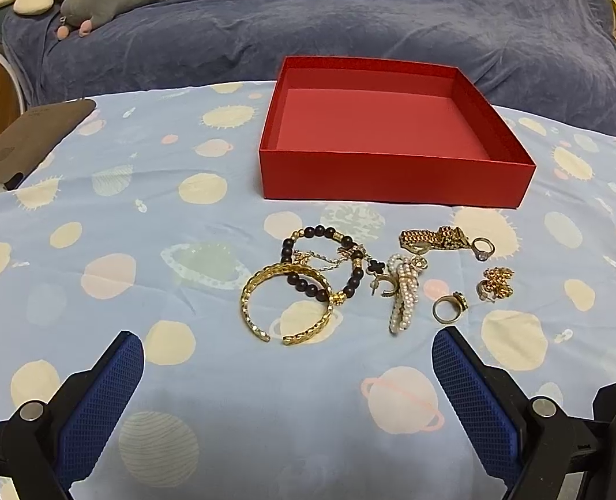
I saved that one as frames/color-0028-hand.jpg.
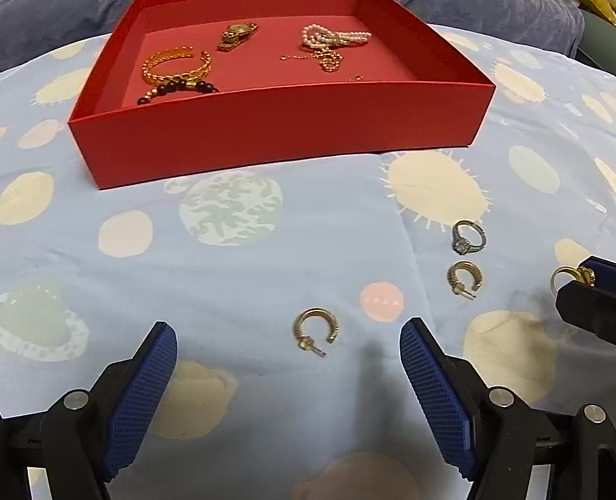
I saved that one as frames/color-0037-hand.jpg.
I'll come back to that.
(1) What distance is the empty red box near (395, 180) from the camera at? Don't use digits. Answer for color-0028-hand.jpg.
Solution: Twenty-eight centimetres.
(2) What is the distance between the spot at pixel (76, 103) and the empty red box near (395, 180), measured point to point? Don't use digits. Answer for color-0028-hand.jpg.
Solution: Forty-eight centimetres.
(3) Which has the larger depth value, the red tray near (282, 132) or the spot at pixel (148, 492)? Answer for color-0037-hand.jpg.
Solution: The red tray near (282, 132).
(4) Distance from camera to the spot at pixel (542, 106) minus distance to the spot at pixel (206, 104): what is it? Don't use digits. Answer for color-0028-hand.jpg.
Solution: Thirty-five centimetres.
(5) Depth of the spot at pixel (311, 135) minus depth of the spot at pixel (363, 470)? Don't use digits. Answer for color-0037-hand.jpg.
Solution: Seven centimetres.
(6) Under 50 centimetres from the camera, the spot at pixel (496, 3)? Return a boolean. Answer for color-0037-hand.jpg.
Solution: False
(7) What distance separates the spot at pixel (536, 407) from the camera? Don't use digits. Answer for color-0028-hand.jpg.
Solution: Seven centimetres.
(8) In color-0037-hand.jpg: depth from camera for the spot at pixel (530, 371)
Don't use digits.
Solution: Fourteen centimetres.
